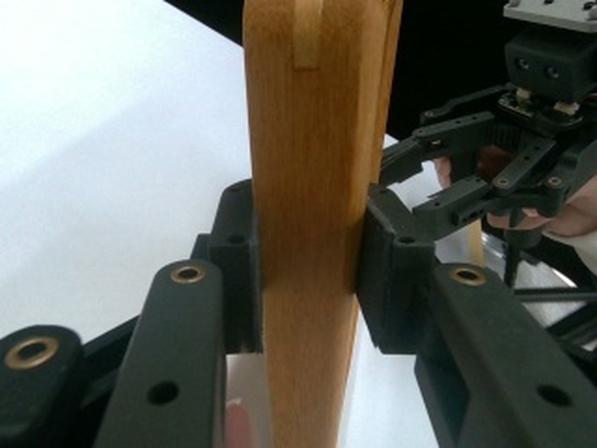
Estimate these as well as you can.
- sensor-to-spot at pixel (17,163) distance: 209 millimeters
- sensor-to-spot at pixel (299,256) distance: 94 millimeters
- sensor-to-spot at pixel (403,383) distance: 221 millimeters
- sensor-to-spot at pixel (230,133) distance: 314 millimeters
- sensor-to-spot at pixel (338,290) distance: 98 millimeters
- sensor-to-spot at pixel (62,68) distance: 280 millimeters
